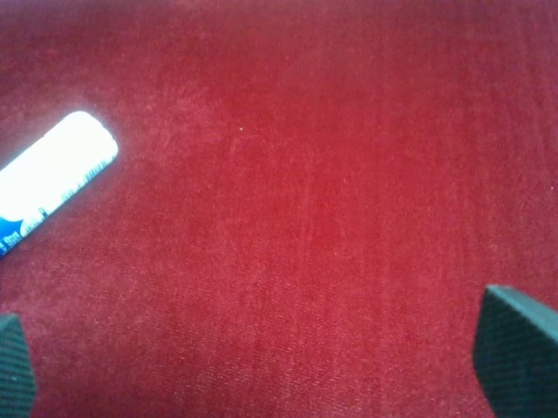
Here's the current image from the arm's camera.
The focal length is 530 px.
| pixel (x=364, y=392) camera range | 346 mm |
| estimated depth of pixel (x=544, y=259) | 386 mm |
| camera-to-pixel (x=172, y=226) distance | 424 mm |
| distance from camera to pixel (x=332, y=75) | 501 mm |
| depth of pixel (x=91, y=305) | 393 mm |
| additional distance pixel (x=152, y=92) beyond pixel (x=71, y=359) | 133 mm |
| distance between pixel (x=544, y=259) and pixel (x=172, y=226) | 278 mm |
